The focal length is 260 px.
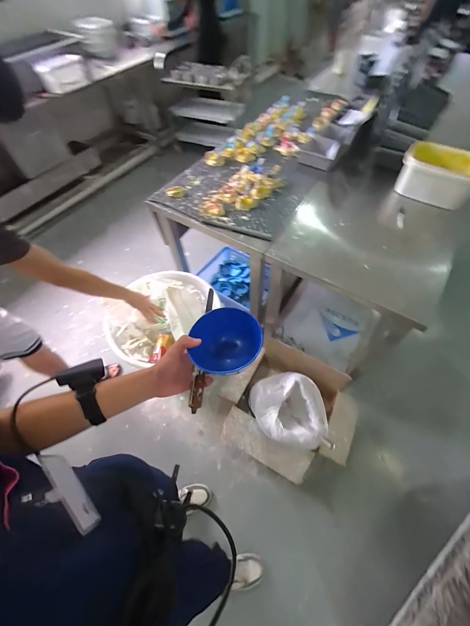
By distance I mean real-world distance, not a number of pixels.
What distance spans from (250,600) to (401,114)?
94.92 inches

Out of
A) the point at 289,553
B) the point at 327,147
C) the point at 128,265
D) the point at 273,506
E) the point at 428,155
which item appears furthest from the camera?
the point at 128,265

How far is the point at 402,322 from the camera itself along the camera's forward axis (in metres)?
0.864

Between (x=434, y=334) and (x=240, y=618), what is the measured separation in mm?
1989

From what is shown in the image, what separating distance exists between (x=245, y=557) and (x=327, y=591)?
0.542 m

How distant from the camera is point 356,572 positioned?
1.275 metres

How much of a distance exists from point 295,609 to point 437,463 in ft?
3.441

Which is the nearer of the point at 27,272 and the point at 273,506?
the point at 27,272

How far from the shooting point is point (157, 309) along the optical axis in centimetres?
120.9

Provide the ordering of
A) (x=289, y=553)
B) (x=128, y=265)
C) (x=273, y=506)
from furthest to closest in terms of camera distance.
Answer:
1. (x=128, y=265)
2. (x=273, y=506)
3. (x=289, y=553)

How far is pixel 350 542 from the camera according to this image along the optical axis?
137.0cm

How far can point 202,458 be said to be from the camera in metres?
1.344

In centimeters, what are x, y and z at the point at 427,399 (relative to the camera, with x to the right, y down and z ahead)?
(126.5, 56.6, 162.0)

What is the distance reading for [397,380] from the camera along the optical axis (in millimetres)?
1750

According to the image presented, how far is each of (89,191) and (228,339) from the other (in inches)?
99.53

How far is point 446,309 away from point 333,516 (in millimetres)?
1550

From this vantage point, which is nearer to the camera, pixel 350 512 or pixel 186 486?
pixel 186 486

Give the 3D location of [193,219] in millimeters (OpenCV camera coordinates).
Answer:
(-166, -386, 1095)

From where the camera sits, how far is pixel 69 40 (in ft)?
6.044

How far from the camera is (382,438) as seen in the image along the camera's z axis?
1598 mm

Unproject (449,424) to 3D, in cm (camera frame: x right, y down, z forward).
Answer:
(129.6, 67.1, 147.7)

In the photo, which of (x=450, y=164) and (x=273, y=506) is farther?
(x=273, y=506)

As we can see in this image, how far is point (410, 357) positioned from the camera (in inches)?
69.27
